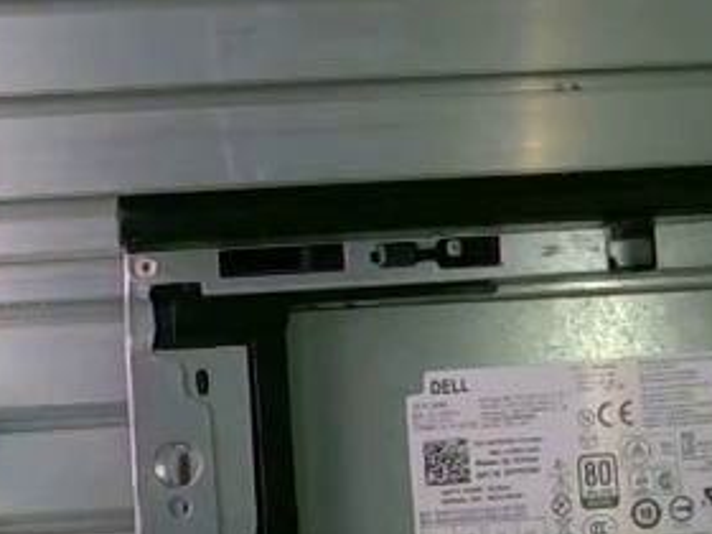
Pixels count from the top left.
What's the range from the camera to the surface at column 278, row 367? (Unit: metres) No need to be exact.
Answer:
Somewhere near 0.21 m.
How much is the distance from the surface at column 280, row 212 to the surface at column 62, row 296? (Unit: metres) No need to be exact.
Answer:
Roughly 0.18 m.
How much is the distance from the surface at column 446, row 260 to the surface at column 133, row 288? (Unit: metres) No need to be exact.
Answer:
Estimated: 0.07 m.
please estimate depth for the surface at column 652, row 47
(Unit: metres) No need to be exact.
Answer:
The depth is 0.43 m.
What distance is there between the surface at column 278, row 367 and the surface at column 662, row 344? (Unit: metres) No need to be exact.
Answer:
Roughly 0.09 m.
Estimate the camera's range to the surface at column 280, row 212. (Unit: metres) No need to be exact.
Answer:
About 0.22 m.
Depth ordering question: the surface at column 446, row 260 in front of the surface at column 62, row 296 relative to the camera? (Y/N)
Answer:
Y
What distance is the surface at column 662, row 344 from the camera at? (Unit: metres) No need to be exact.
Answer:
Maybe 0.24 m.
